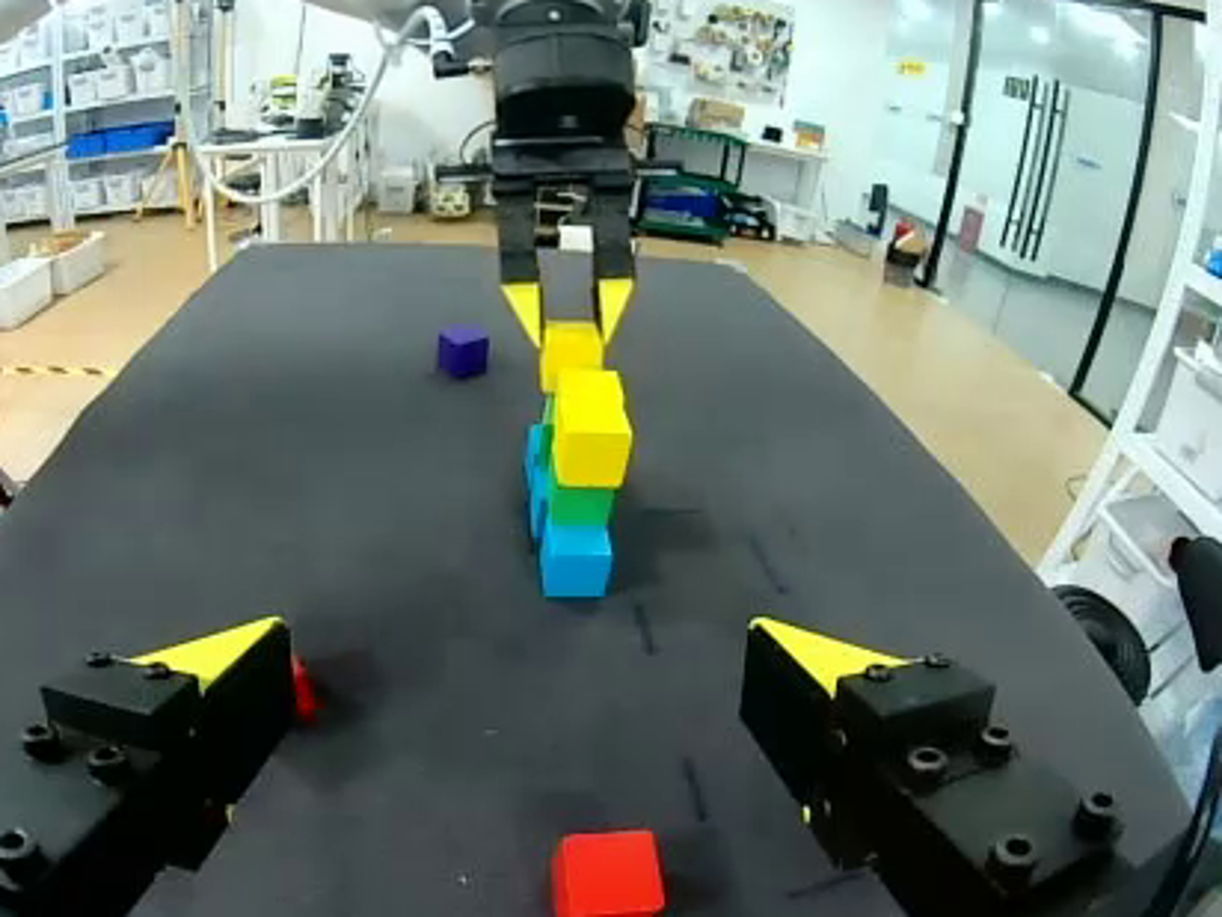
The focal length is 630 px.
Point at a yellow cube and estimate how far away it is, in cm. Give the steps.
Position in the image: (591, 413)
Edges: (556, 430), (630, 430)
Size in the image = 630 - 556 = 74 px
Actual size ≈ 3.2 cm
Depth = focal length · actual size / size in the image = 630 · 3.2 / 74 = 27.2 cm
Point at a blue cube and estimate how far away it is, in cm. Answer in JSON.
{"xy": [576, 556], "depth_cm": 28.9}
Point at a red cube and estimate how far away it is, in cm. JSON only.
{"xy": [612, 888], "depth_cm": 15.0}
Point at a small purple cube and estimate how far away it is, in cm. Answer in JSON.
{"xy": [458, 342], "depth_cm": 47.8}
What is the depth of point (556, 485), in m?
0.289
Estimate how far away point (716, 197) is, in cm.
389.3
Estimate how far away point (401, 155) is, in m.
3.960
